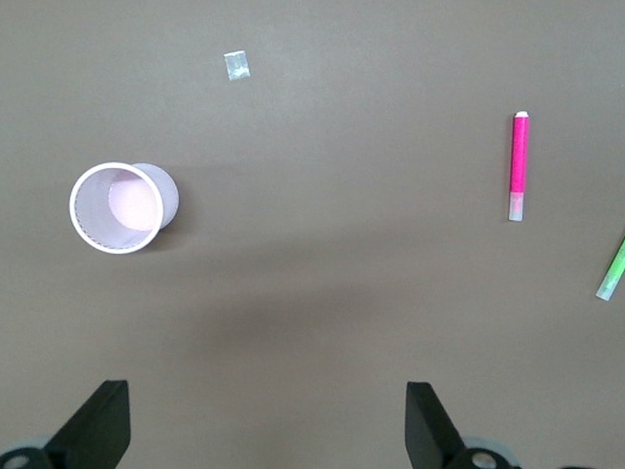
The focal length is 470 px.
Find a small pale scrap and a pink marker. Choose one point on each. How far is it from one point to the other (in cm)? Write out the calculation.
Small pale scrap: pixel (237, 64), depth ~ 53.0 cm
Pink marker: pixel (521, 119), depth ~ 55.1 cm
Offset in the image plane ~ 33.8 cm
Depth offset = 55.1 - 53.0 = 2.1 cm
Straight-line distance = sqrt(offset in the image plane**2 + depth offset**2) = sqrt(33.8**2 + 2.1**2) = 33.9 cm
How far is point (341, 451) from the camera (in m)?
0.613
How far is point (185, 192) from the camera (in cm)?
54.9
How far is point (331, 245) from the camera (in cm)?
56.9
